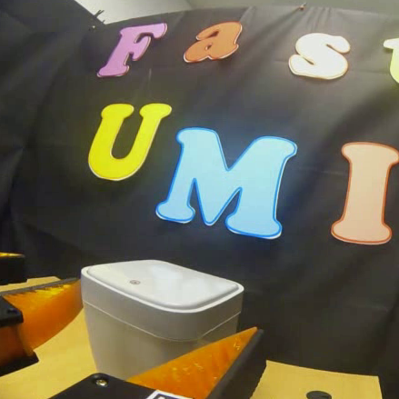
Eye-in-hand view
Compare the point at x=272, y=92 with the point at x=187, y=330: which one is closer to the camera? The point at x=187, y=330, I think.
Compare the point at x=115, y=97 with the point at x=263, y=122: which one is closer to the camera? The point at x=263, y=122, I think.
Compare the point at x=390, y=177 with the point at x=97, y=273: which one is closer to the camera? The point at x=97, y=273, I think.
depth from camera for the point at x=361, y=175 25.7 inches or so.
